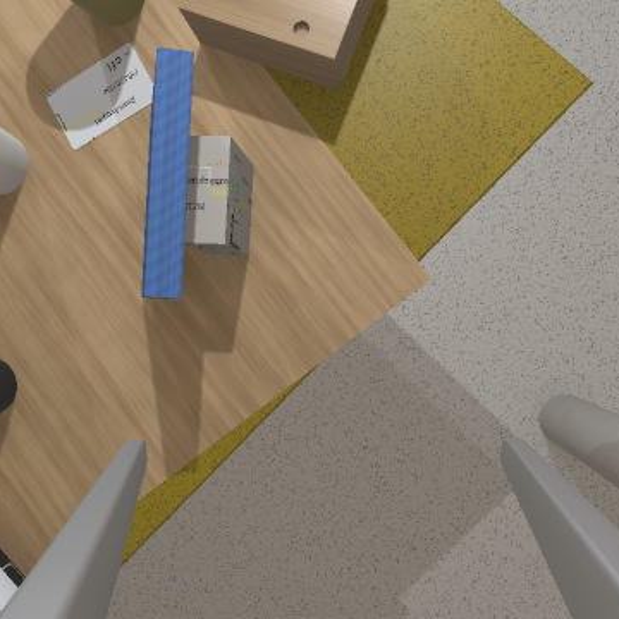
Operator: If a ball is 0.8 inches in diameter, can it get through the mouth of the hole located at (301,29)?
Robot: no
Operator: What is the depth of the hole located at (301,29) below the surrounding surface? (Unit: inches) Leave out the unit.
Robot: 0.2
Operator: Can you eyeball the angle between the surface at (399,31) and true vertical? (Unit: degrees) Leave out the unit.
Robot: 90
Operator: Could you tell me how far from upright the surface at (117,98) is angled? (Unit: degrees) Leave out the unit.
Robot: 90
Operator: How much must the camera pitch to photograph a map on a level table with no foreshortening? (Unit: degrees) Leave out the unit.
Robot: 5
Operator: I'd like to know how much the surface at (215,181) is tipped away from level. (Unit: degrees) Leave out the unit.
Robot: 0
